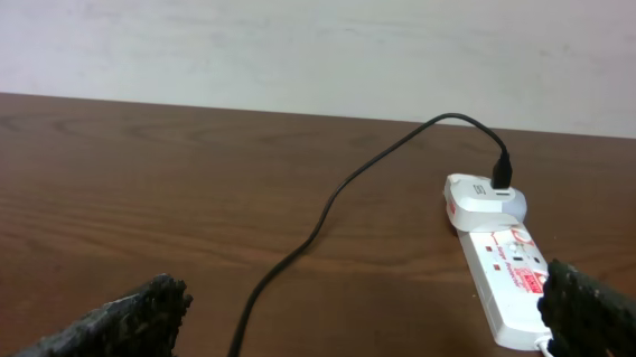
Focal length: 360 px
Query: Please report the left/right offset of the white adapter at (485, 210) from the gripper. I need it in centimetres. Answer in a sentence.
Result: The lateral move that lines the hand up with the white adapter at (485, 210) is 12.0 centimetres right.
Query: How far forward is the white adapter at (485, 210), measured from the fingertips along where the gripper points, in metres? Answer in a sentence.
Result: Counting only the direction the gripper points, the white adapter at (485, 210) is ahead of the jaw tips by 0.213 metres.
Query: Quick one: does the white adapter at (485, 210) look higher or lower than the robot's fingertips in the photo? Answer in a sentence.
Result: In the photo, the white adapter at (485, 210) appears higher than the robot's fingertips.
